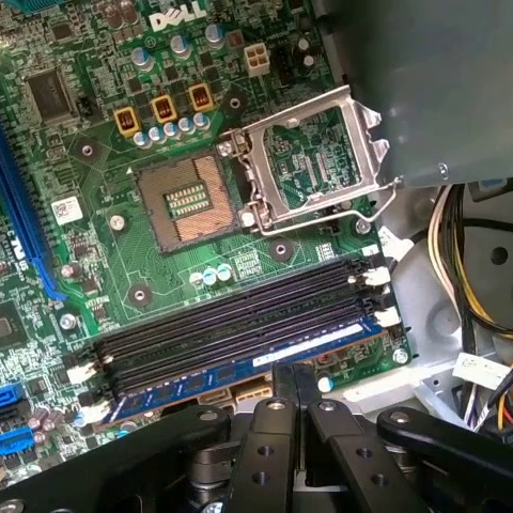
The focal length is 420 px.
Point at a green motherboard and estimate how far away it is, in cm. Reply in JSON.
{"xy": [113, 290], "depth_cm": 21.2}
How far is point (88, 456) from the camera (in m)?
0.090
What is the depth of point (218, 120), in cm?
20.4
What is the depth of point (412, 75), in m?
0.148
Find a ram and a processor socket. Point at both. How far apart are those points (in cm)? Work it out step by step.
Ram: at (220, 374), depth ≈ 19.9 cm
Processor socket: at (188, 204), depth ≈ 20.8 cm
Difference in the image plane ≈ 8.3 cm
Depth difference = 20.8 − 19.9 = 0.9 cm
Distance = √(difference in the image plane² + depth difference²) = √(8.3² + 0.9²) = 8.3 cm
